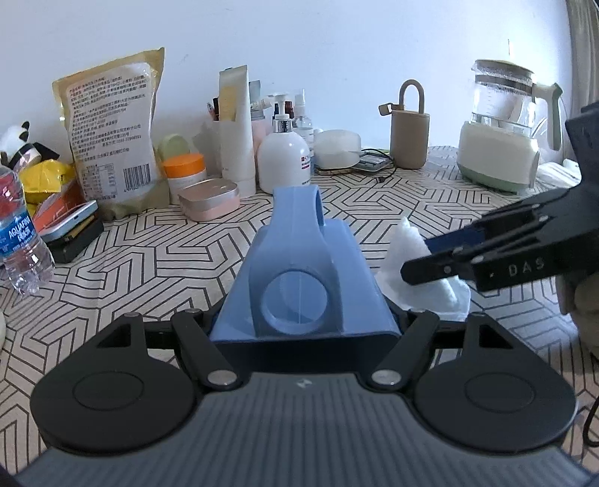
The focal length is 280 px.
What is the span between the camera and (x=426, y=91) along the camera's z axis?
62.8cm

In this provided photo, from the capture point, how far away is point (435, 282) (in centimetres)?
17.8

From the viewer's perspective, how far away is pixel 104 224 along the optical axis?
328 mm

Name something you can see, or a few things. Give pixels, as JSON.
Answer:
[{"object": "blue plastic container", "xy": [303, 277]}]

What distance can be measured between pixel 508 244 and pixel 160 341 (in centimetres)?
17.1

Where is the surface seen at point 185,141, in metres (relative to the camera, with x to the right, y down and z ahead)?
(-0.197, -0.158, 0.422)

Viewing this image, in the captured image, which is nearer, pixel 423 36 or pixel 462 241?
pixel 462 241

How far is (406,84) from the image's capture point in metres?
0.458

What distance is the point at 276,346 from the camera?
0.271 ft

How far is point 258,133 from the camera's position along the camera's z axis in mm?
378

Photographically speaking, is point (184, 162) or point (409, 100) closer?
point (184, 162)

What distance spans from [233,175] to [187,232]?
0.354 feet

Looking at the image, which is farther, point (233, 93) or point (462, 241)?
point (233, 93)

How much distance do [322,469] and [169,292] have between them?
0.696ft

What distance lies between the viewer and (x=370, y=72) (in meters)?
0.546

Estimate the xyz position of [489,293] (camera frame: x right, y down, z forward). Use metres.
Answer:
(0.161, 0.050, 0.200)

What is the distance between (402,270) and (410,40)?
657mm

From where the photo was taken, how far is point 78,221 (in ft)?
0.892
